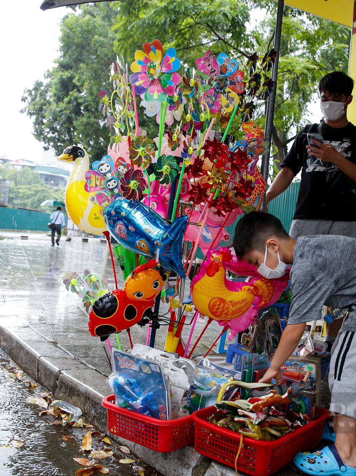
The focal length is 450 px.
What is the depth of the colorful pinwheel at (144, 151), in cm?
210.2
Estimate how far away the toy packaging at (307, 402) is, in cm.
196.7
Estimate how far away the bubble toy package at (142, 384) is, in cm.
181.2
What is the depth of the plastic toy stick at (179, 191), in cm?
212.5
